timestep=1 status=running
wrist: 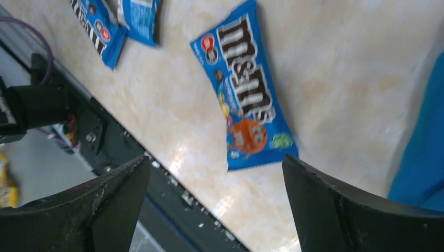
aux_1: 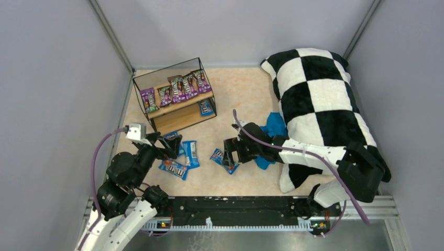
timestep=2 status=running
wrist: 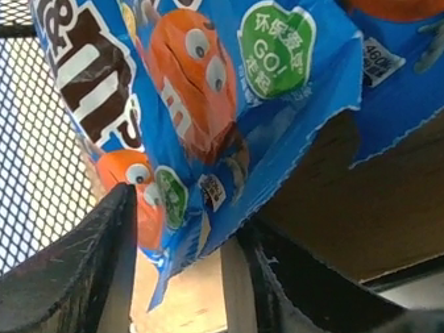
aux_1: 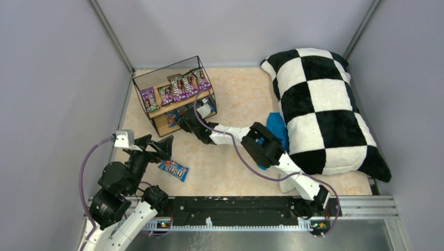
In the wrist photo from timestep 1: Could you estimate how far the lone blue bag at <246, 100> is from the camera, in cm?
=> Its depth is about 18.0 centimeters.
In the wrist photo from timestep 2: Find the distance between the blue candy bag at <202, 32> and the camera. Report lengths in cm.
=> I'd estimate 10.3 centimeters.
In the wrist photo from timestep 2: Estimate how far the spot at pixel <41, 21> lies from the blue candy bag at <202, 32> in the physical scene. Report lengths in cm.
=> Close to 8.3 centimeters.
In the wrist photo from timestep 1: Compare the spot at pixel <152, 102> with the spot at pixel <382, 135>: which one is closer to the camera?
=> Pretty sure it's the spot at pixel <382, 135>.
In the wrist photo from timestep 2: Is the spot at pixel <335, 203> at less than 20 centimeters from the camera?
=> Yes
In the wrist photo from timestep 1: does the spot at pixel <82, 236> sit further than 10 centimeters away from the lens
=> No
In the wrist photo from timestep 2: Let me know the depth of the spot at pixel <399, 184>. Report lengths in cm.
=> The spot at pixel <399, 184> sits about 10.7 centimeters away.
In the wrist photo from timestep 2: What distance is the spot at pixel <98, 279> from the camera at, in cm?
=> Maybe 8.8 centimeters.
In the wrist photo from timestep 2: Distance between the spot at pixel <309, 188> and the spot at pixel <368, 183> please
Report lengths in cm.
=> My estimate is 1.7 centimeters.
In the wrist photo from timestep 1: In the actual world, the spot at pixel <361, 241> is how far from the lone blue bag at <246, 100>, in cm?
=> Looks like 12.9 centimeters.
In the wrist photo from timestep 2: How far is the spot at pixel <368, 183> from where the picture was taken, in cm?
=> 11.3 centimeters.
